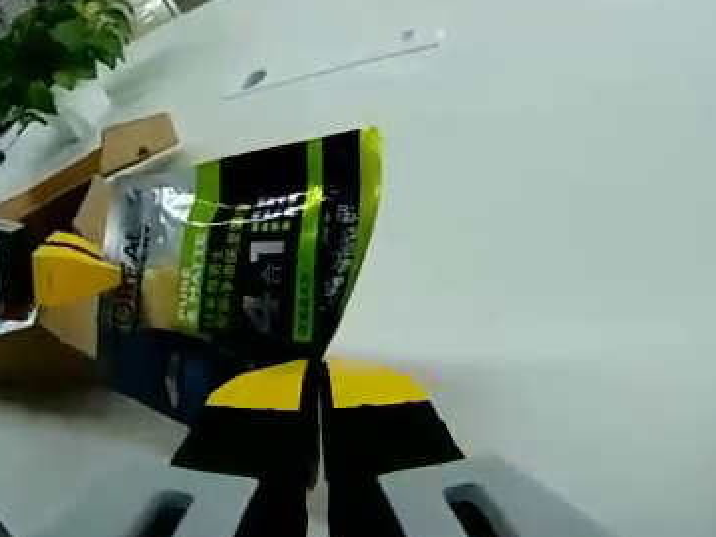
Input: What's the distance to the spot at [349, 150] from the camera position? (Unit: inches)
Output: 5.2 in
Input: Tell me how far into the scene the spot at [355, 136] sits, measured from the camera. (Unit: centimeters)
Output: 13.1 cm
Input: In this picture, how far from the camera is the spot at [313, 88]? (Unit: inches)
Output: 16.6 in
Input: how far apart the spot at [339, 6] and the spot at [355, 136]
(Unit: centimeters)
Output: 53.7 cm
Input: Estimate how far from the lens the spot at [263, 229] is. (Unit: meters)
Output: 0.146 m
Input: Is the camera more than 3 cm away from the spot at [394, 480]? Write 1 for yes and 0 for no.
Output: 1
